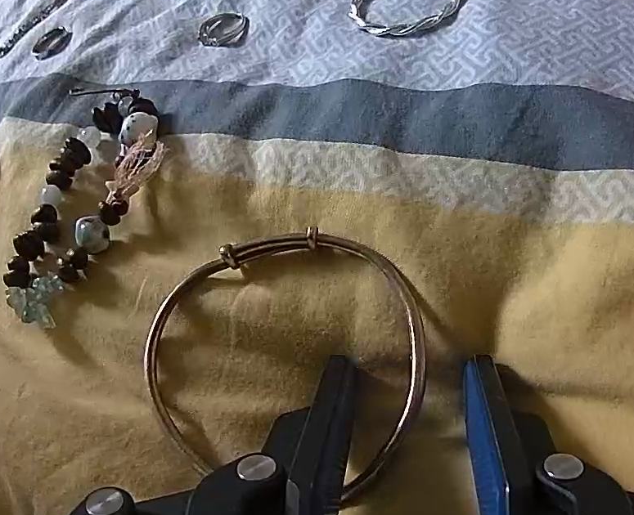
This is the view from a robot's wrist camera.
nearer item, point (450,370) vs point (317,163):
point (450,370)
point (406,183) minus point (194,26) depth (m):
-0.067
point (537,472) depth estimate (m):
0.071
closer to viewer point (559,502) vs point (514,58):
point (559,502)
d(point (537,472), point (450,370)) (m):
0.031
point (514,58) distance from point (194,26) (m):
0.127
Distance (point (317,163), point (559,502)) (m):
0.098
